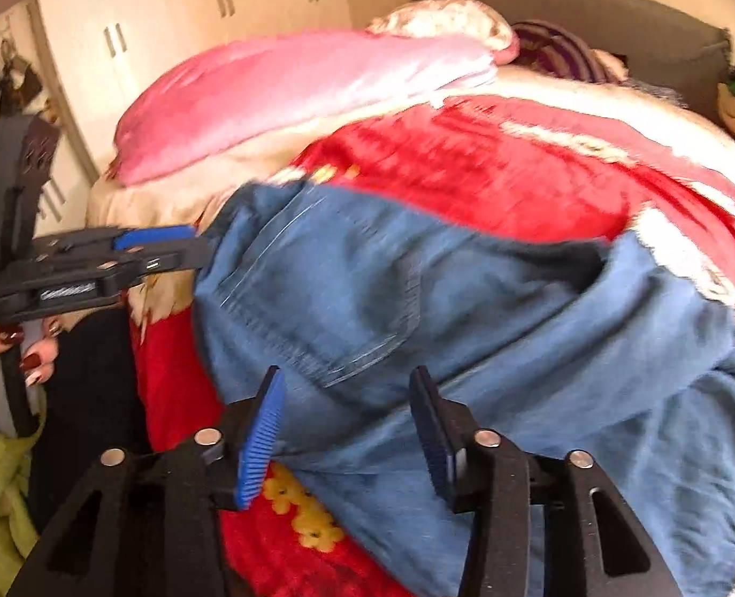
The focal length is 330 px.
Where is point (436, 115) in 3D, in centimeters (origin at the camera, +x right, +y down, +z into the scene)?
(11.9, -30.2, 48.0)

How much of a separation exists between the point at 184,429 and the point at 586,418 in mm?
225

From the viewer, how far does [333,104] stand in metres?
0.605

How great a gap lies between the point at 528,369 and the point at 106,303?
194 mm

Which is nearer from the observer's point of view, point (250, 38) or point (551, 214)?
point (551, 214)

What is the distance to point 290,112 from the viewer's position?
57.5cm

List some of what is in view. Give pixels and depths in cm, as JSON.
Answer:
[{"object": "pants", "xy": [452, 319], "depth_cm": 16.8}]

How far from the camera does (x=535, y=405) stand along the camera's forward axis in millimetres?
128

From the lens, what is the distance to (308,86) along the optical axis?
56.9cm

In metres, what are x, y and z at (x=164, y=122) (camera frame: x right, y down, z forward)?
(-0.412, -0.367, 0.515)

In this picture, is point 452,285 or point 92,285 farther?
point 452,285

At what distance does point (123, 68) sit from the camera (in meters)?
1.171

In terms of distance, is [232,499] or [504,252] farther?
[504,252]

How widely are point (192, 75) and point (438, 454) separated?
837mm

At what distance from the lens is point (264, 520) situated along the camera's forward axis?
13.4 cm

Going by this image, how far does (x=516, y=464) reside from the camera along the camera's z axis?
64mm

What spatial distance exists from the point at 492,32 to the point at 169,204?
134.8 centimetres

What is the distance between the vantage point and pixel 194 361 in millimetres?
202
